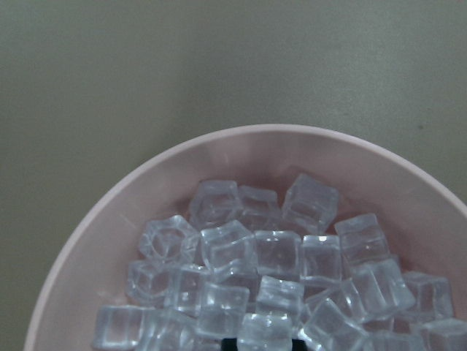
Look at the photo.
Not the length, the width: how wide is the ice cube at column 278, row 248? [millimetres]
22 mm wide.
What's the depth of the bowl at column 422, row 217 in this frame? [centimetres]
15.6 cm, roughly.
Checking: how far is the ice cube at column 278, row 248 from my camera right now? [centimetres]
Somewhere near 17.7 cm.
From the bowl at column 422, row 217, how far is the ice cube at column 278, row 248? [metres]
I get 0.070 m.
